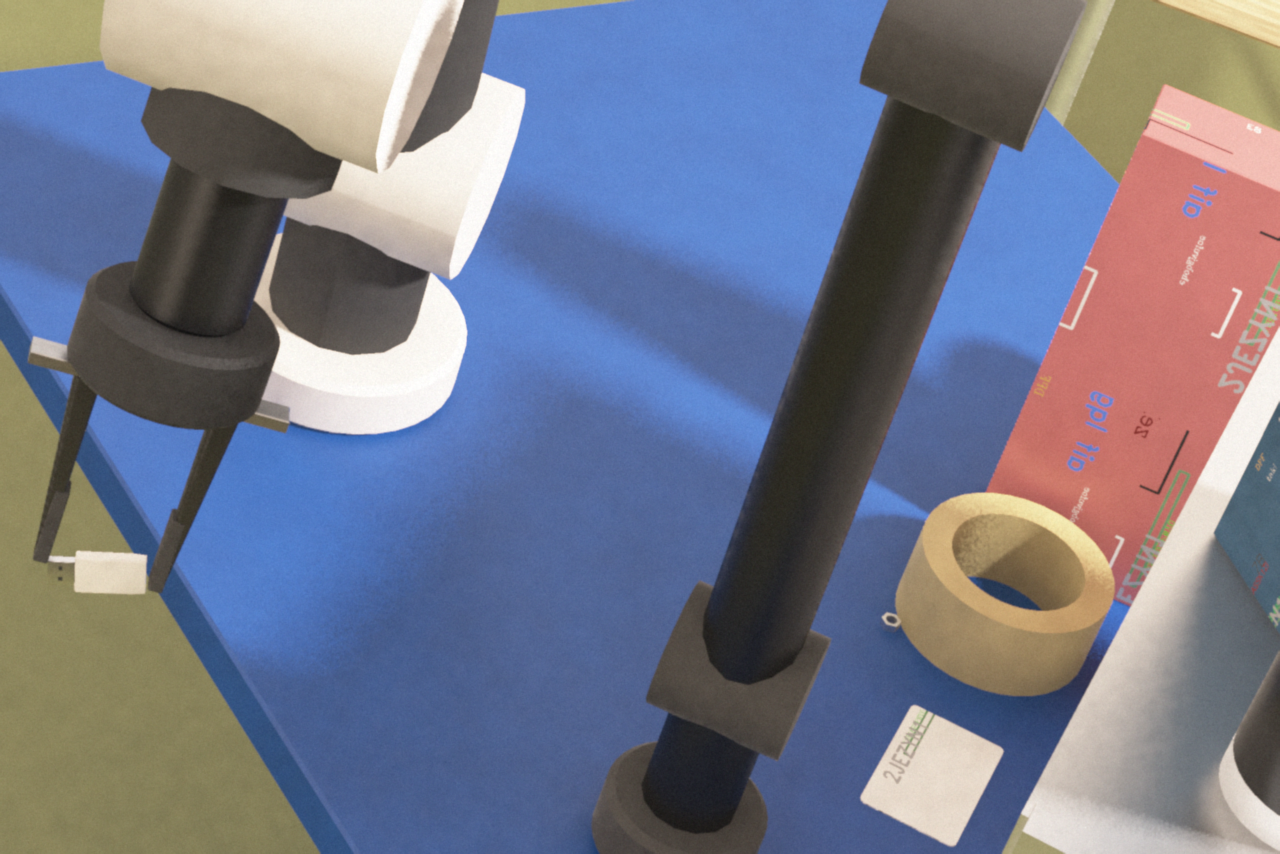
What's the distance between the plug @ column 99, row 572 and point column 779, row 606?
approximately 0.30 m

What's the distance between the card @ column 932, row 775 and the nut @ column 892, row 620?
approximately 0.11 m

What's the distance between point column 500, row 214 and point column 285, row 541?
approximately 0.34 m

What's the distance between point column 380, row 345 and point column 827, row 669?
approximately 0.30 m

What's the distance between point column 462, row 170 and point column 308, row 642?
approximately 0.26 m

